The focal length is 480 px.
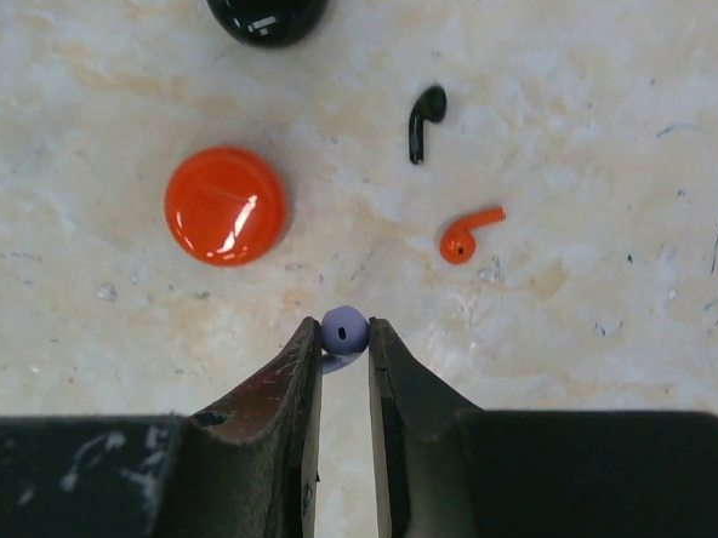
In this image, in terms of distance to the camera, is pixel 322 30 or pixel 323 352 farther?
pixel 322 30

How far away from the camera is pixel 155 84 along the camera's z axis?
20.0 cm

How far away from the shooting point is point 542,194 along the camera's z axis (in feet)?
0.673

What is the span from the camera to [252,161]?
0.189 m

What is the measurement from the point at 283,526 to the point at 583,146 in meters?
0.195

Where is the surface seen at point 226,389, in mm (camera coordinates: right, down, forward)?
(-61, 55, 219)

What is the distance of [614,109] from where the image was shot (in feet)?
0.656

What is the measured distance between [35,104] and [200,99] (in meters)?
0.071

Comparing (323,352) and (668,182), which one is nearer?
(323,352)

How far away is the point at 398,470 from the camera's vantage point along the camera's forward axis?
0.064 metres

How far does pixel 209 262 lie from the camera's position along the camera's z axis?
0.637 ft

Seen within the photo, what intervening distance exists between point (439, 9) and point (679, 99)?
0.110 metres

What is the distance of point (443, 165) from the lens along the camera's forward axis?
0.669ft

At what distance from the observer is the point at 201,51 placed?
0.198 metres

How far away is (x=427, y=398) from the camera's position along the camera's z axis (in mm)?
84

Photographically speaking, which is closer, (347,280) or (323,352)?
(323,352)

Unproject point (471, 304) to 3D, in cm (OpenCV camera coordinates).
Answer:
(5.0, 1.6, 21.2)

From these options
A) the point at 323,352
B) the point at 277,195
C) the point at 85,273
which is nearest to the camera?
the point at 323,352

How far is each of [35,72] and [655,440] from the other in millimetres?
249

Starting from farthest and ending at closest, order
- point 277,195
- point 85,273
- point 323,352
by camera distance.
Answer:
point 85,273, point 277,195, point 323,352

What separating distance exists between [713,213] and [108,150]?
0.873 feet

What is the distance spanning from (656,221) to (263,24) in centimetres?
18.5

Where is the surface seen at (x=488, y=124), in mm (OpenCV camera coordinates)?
(55, -62, 201)
